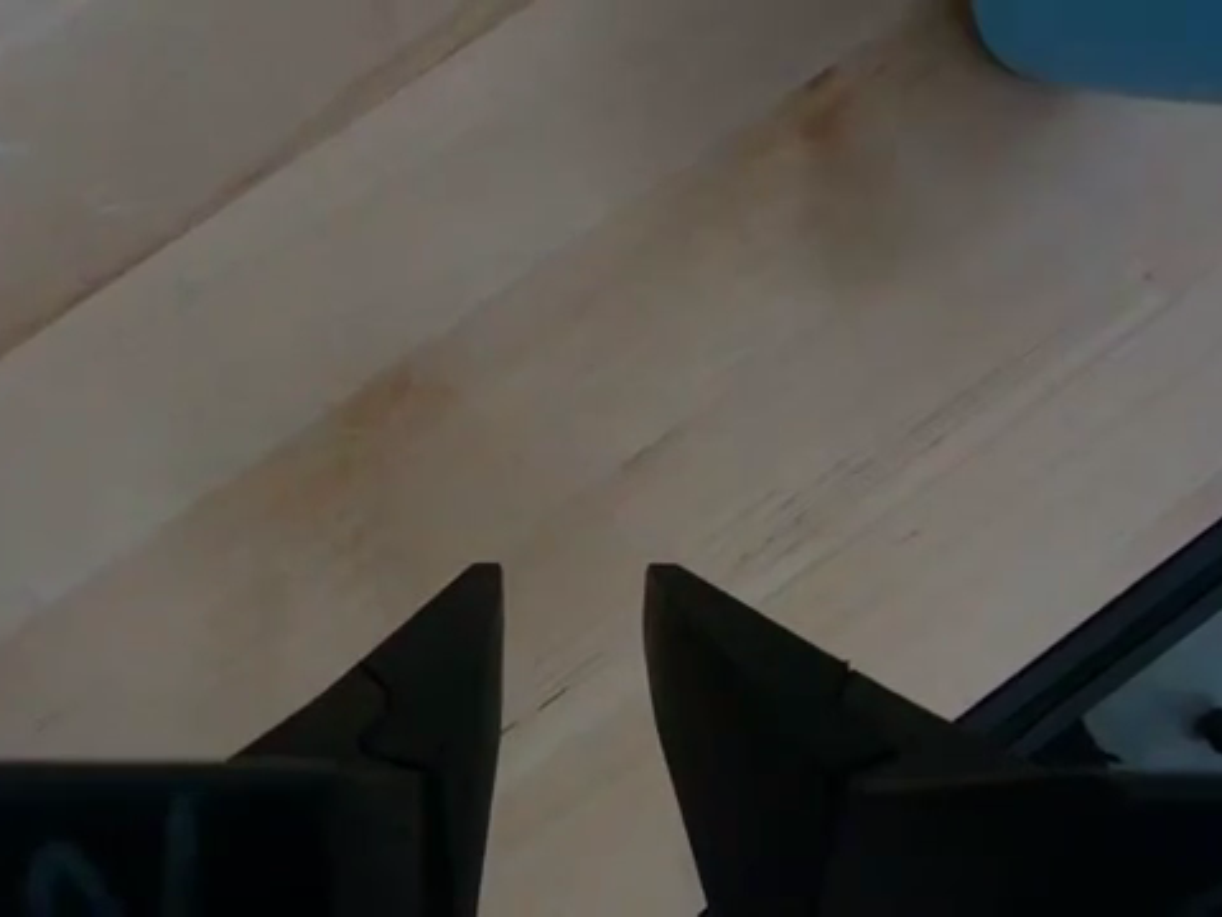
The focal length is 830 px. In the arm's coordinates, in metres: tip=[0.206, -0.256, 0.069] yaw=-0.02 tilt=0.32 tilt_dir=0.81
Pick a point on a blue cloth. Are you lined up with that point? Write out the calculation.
Blue cloth: pixel (1174, 49)
Going straight down, the gripper lands at: (472, 517)
Error right in the picture ≈ 0.116 m
Error up in the picture ≈ 0.087 m
Picture right, in the arm's axes = (cos(yaw), sin(yaw)) = (cos(-0.02), sin(-0.02)) = (1.000, -0.020)
Picture up, in the arm's axes = (-sin(yaw), cos(yaw)) = (0.020, 1.000)
Move = error right × picture right + error up × picture up = 0.116 × (1.000, -0.020) + 0.087 × (0.020, 1.000) = (0.118, 0.085) m
Target = tip + move = (0.206, -0.256) + (0.118, 0.085) = (0.324, -0.171) m
Length of the move = √(0.118² + 0.085²) = 0.145 m
Lined up (within 0.02 m)? 0.145 ≥ 0.02, so no
